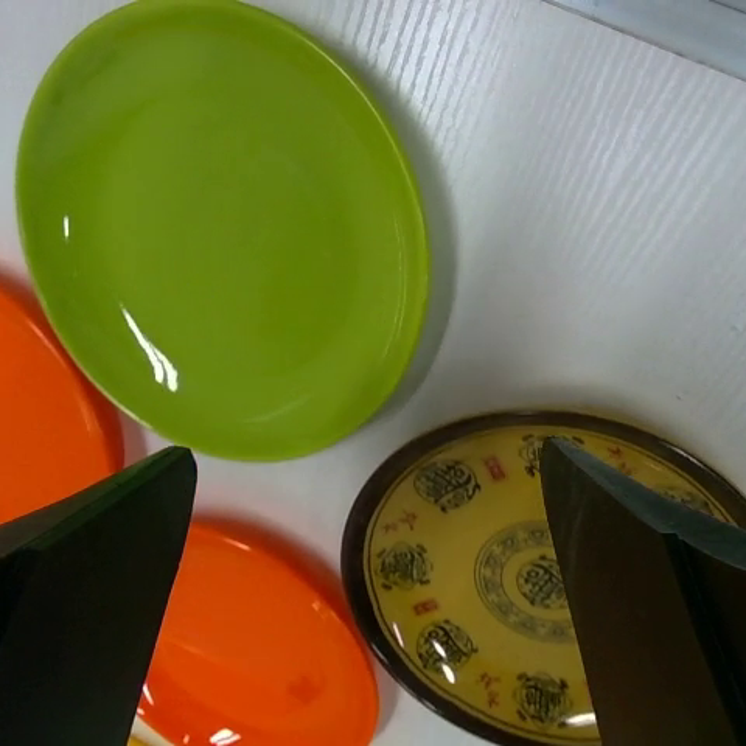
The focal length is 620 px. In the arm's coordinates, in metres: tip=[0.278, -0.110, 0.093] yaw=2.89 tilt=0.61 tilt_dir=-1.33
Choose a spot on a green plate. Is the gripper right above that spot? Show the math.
Green plate: pixel (224, 240)
Going straight down, the gripper lands at: (437, 368)
Error right in the image ~ -0.074 m
Error up in the image ~ 0.042 m
Image right, in the arm's axes = (cos(yaw), sin(yaw)) = (cos(2.89), sin(2.89)) = (-0.969, 0.249)
Image up, in the arm's axes = (-sin(yaw), cos(yaw)) = (-0.249, -0.969)
Move = error right * image right + error up * image up = -0.074 * (-0.969, 0.249) + 0.042 * (-0.249, -0.969) = (0.061, -0.059) m
Goal = tip + move = (0.278, -0.110) + (0.061, -0.059) = (0.339, -0.169) m
Distance to move = sqrt(0.061**2 + (-0.059)**2) = 0.085 m
Lined up (within 0.02 m)? 0.085 >= 0.02, so no
